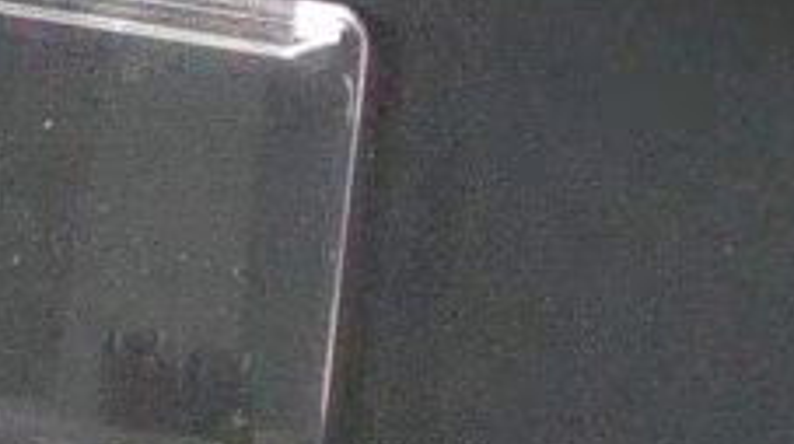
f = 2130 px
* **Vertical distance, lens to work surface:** 29.5 cm.
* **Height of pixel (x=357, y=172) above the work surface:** 0.0 cm.
